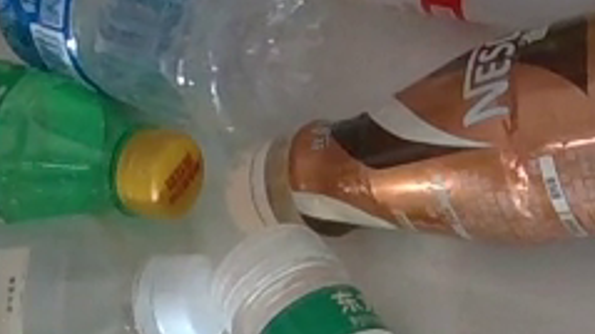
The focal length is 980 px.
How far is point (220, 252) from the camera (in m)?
0.330
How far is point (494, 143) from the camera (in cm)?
24.6
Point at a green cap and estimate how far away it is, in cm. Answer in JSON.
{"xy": [319, 332], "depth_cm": 27.3}
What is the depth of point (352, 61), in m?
0.324
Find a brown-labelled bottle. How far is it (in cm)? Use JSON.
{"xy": [546, 140], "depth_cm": 23.7}
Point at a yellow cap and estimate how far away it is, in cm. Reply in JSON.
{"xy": [160, 173], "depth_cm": 32.1}
